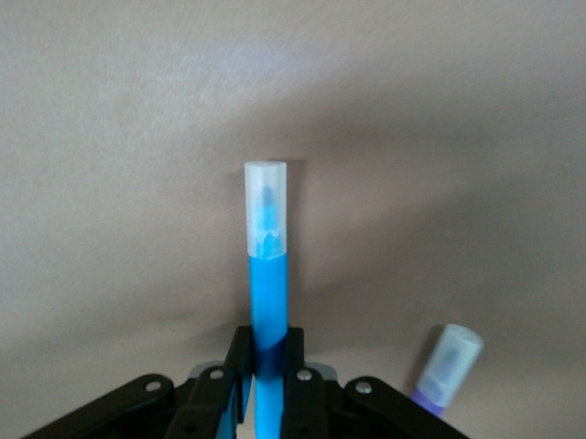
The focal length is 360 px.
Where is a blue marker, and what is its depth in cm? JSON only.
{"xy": [265, 176], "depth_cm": 13.0}
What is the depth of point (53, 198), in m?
0.15
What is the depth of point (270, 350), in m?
0.15
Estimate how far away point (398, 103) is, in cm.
13.7
